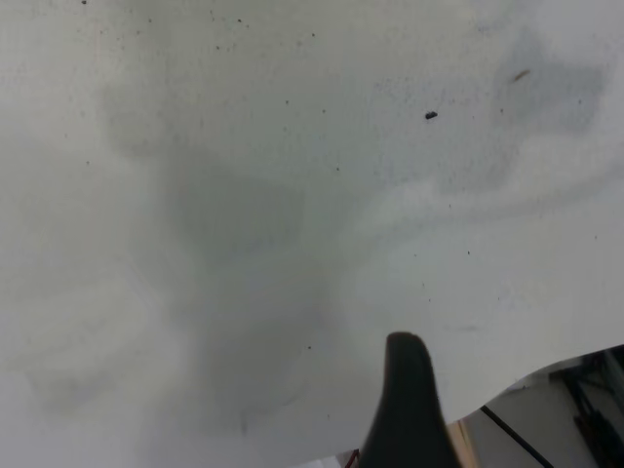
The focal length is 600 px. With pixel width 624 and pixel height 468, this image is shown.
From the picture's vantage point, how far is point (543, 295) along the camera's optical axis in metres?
0.245

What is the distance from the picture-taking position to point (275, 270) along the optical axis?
0.226 meters

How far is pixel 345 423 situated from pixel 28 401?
0.139 metres

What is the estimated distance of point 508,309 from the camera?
248mm

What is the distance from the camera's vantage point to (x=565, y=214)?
0.223 m

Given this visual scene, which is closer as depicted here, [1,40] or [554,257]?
[1,40]

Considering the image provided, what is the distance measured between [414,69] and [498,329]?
12.2 centimetres

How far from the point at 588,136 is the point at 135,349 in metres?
0.188

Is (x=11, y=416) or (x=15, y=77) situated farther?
(x=11, y=416)

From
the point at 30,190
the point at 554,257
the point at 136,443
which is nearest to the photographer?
the point at 30,190

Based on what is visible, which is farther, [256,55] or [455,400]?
[455,400]

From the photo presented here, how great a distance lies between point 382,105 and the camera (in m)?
0.192

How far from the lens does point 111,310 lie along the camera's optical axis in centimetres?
23.0

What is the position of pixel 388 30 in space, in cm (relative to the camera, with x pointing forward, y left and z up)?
(17.9, -2.1, 6.3)

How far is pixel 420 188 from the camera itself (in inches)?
8.31

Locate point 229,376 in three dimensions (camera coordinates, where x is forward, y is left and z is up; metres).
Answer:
(0.256, 0.038, -0.058)

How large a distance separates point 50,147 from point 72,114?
1.4 cm

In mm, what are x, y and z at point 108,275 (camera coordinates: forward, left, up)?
(221, 77, -13)

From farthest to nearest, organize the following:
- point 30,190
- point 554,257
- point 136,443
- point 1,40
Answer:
point 136,443 → point 554,257 → point 30,190 → point 1,40

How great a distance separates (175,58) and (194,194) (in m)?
0.047

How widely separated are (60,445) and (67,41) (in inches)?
7.24

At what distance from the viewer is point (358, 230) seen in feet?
0.718

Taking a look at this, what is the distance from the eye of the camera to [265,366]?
25.5 cm
